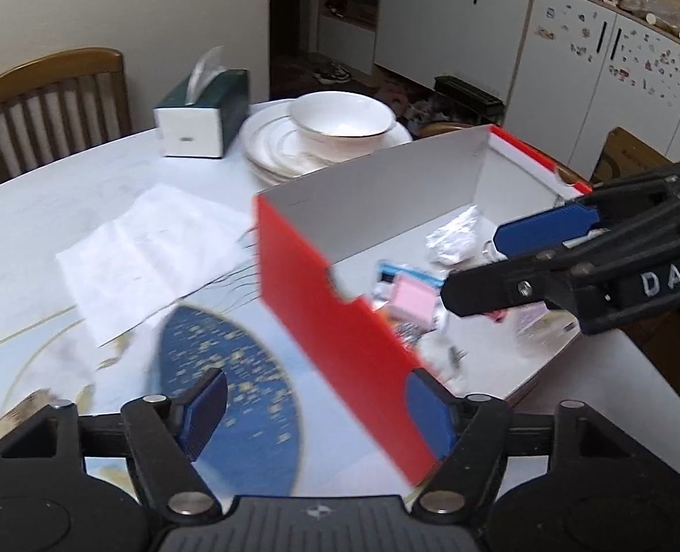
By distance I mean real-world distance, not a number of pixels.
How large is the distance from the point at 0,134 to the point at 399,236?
110.8cm

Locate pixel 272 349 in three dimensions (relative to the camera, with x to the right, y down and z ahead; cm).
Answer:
(-5.3, 5.8, 33.4)

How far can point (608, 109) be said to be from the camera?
4.794 feet

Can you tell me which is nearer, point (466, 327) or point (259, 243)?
point (259, 243)

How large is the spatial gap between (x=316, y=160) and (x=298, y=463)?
0.323 meters

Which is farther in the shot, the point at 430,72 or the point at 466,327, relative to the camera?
the point at 430,72

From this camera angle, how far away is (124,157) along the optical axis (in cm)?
51.3

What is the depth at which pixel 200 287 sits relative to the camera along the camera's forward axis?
36.9 cm

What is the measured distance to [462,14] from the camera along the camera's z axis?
1827mm

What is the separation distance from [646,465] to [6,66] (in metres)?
1.283

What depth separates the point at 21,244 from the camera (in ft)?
1.268

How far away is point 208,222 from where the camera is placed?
0.429m

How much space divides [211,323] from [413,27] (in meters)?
2.327

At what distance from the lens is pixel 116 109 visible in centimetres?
96.0

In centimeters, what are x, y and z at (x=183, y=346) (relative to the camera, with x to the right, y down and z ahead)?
(-12.5, 5.6, 32.6)

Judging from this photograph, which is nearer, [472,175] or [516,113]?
[472,175]

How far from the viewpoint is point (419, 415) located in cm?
12.5

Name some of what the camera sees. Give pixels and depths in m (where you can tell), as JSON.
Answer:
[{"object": "red-and-white cardboard box", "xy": [322, 306], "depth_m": 0.271}, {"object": "tissue box", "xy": [200, 122], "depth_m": 0.481}, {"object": "clear plastic bag", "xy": [454, 238]}, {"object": "blue patterned mat", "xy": [236, 387]}]
